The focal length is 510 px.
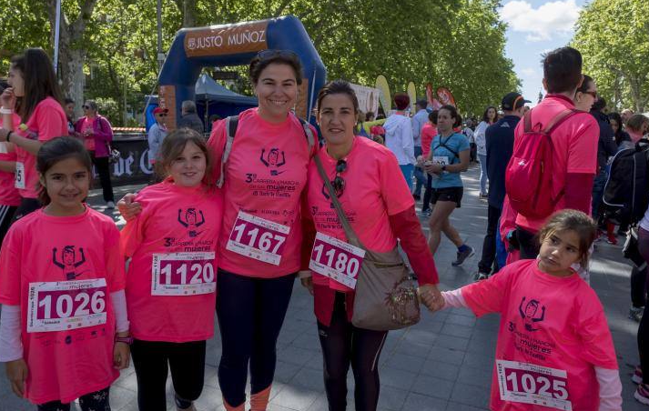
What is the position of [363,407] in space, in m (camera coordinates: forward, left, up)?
(2.55, -0.19, -1.01)

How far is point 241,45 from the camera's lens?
386 inches

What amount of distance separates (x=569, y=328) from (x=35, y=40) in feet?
68.2

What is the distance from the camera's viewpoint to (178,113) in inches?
428

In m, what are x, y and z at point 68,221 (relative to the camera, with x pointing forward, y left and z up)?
(2.11, 1.03, -0.06)

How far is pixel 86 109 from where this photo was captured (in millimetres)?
9465

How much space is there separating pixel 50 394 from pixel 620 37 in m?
45.5

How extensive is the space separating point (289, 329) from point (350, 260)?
2.16 metres

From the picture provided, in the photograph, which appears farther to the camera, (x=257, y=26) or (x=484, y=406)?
(x=257, y=26)

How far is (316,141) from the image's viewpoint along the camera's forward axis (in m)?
2.58

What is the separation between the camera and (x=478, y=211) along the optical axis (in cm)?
1041

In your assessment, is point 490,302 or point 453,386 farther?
point 453,386

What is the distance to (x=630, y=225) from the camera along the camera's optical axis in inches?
144

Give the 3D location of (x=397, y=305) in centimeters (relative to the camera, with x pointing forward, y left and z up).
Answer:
(238, -34, -46)

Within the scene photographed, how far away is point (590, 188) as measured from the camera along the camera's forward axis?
272 cm

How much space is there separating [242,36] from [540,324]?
878 centimetres

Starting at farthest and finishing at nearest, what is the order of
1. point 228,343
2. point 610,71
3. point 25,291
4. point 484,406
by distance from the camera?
point 610,71
point 484,406
point 228,343
point 25,291

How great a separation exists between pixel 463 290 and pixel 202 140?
1.43 metres

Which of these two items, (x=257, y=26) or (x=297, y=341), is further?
(x=257, y=26)

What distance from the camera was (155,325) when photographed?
2319 mm

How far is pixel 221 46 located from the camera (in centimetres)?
1017

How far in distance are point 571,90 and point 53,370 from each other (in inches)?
119

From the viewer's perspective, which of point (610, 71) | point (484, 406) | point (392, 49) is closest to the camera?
point (484, 406)
